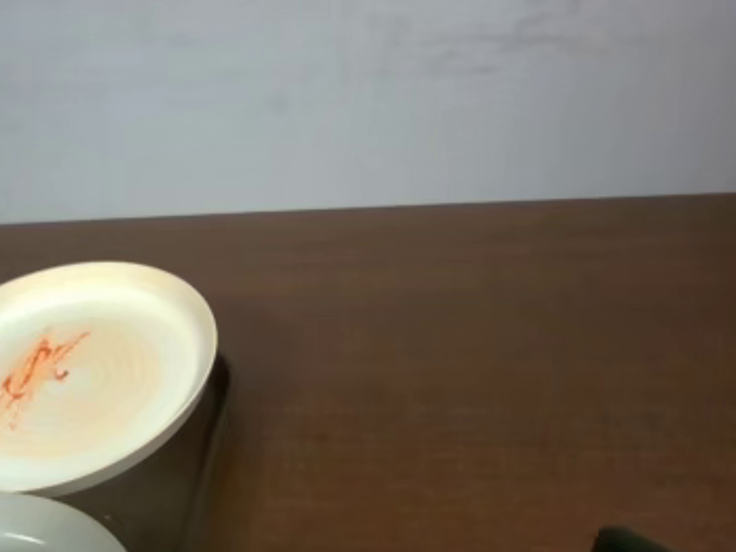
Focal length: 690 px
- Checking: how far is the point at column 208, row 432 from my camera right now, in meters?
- 0.357 m
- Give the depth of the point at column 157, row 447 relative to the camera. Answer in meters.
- 0.332 m
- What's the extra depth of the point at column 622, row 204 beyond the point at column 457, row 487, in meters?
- 0.288 m
